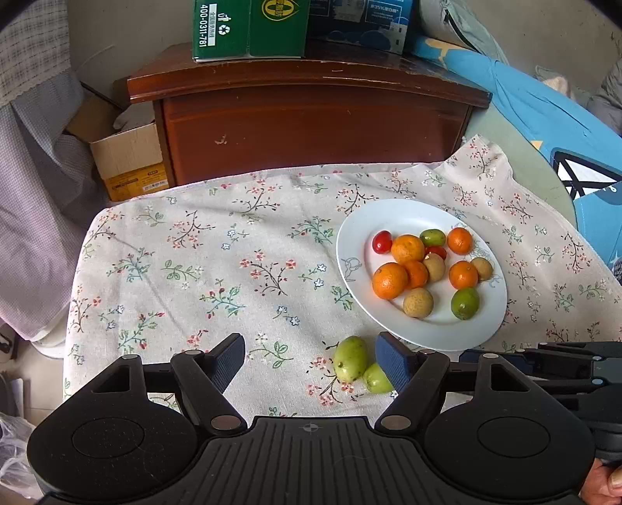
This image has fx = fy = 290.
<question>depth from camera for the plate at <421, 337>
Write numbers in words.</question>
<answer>Two hundred thirty-five millimetres</answer>
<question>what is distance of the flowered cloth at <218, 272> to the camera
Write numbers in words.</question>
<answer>Two hundred seventy-two millimetres</answer>
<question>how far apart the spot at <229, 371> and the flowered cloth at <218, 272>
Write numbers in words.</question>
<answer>One hundred sixty-eight millimetres</answer>
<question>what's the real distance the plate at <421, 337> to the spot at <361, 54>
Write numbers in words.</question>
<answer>Three hundred seventy-nine millimetres</answer>
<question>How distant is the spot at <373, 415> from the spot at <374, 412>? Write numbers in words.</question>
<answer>Two millimetres</answer>
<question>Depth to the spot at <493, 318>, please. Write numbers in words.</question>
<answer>Two hundred fifty-six millimetres</answer>
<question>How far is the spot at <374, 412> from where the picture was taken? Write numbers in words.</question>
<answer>Two hundred one millimetres</answer>
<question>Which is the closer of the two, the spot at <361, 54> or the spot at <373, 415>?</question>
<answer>The spot at <373, 415></answer>
